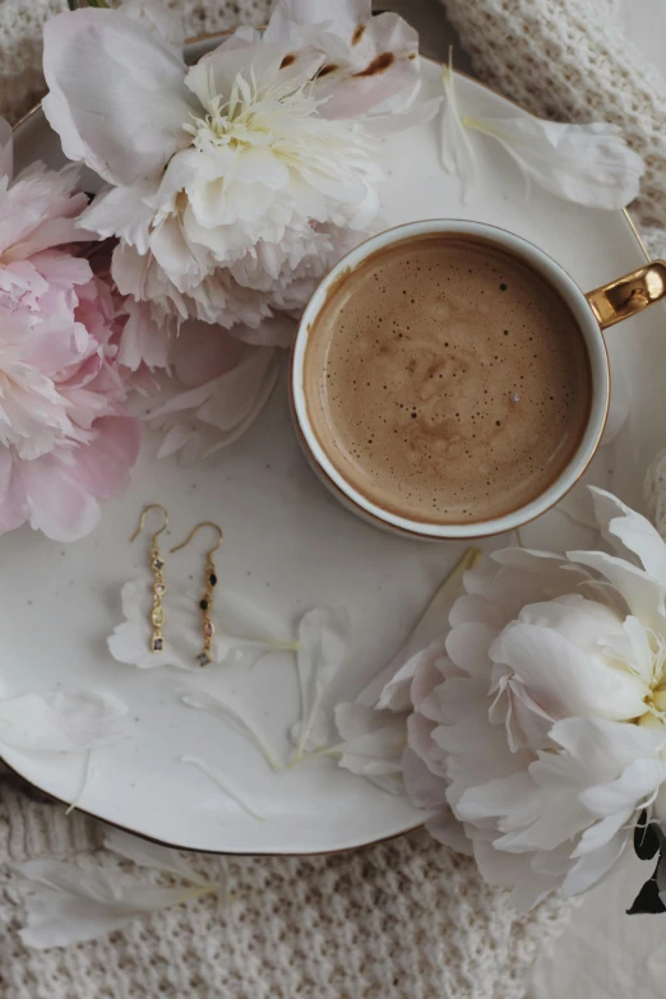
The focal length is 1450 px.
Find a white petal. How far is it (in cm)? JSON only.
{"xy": [86, 901], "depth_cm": 42.4}
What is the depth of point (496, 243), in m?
0.378
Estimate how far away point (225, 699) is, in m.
0.402
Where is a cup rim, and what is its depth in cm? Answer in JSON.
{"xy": [581, 320], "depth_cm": 38.0}
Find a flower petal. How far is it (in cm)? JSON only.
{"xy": [570, 158], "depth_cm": 39.6}
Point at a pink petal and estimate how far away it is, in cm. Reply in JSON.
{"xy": [114, 93], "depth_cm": 35.5}
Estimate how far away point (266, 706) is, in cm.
40.3
